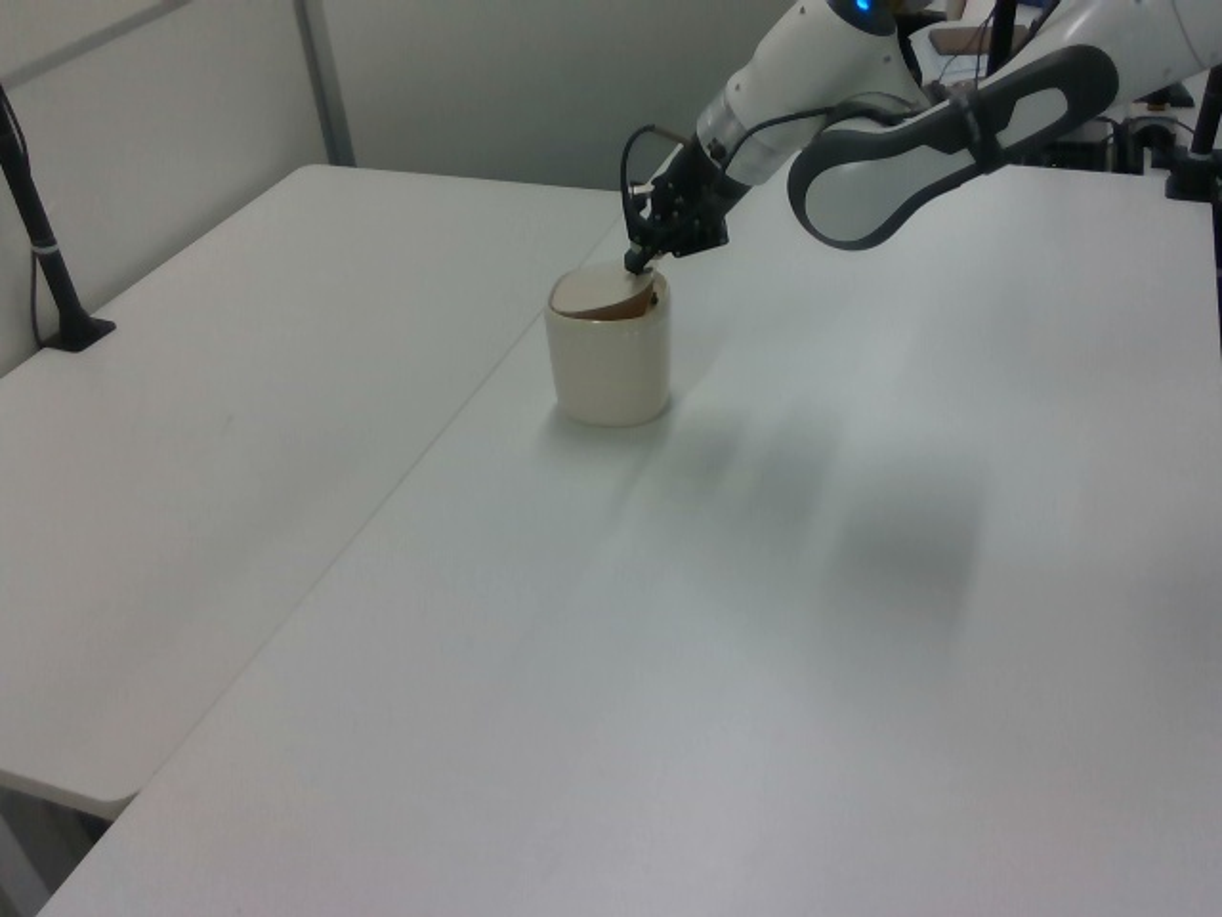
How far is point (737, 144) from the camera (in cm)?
102.6
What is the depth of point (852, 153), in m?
0.916
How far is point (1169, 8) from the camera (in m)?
0.816
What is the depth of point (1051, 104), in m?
0.851
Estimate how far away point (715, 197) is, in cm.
108.2
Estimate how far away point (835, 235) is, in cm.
95.2
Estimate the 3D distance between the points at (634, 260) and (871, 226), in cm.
31.6
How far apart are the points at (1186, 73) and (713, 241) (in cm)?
45.4
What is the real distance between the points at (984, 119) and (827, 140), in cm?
12.3
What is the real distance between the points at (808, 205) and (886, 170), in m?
0.069
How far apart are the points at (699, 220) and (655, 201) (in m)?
0.048
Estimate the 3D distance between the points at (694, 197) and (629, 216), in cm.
7.7
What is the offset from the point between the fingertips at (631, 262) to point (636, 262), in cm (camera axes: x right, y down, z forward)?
0.6, 0.3, -1.7
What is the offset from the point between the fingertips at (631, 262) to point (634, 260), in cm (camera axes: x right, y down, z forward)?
0.4, 0.1, -2.0
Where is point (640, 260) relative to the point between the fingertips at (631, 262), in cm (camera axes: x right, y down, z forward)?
0.9, 0.1, -1.9
